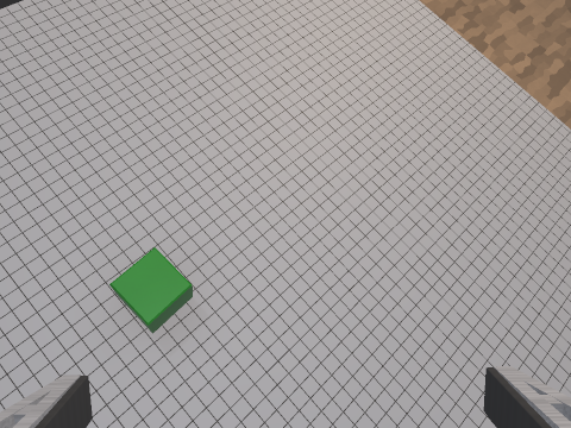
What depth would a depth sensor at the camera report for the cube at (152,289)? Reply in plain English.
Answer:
Depth: 218 mm.
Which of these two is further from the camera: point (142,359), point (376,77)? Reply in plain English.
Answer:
The more distant is point (376,77).
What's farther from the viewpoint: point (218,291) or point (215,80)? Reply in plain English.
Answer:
Point (215,80), by depth.
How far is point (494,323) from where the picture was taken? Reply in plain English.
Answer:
281 mm or so.
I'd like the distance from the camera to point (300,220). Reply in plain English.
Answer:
Maybe 284 mm.
